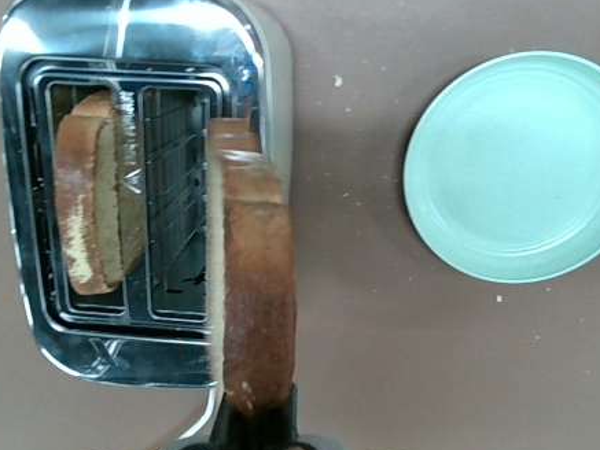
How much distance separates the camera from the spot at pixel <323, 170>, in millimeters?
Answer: about 477 mm
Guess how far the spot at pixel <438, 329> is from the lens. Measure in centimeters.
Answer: about 52.4 cm
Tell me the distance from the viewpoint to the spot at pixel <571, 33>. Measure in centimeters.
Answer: about 42.8 cm
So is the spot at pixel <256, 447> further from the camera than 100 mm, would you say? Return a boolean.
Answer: true
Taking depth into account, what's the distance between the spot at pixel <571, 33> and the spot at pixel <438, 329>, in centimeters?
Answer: about 28.9 cm
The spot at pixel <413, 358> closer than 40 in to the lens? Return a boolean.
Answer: true
